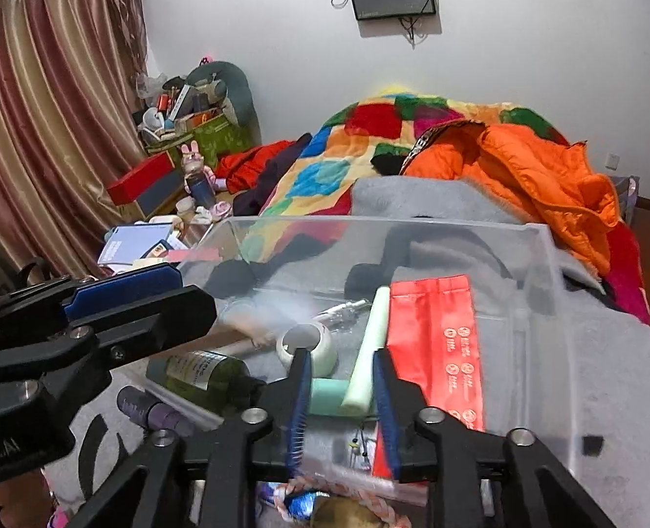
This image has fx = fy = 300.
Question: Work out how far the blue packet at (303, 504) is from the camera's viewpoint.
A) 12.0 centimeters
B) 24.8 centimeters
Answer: A) 12.0 centimeters

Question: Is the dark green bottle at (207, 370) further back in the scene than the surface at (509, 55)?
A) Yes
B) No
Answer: B) No

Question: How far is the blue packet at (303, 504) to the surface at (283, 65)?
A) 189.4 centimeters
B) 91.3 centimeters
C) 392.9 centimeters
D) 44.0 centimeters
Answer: A) 189.4 centimeters

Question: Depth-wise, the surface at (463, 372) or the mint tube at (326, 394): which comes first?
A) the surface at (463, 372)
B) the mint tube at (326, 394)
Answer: A) the surface at (463, 372)

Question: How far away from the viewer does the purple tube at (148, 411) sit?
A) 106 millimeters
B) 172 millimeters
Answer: B) 172 millimeters

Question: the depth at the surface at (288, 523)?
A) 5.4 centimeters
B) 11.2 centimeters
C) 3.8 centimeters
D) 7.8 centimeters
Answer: B) 11.2 centimeters

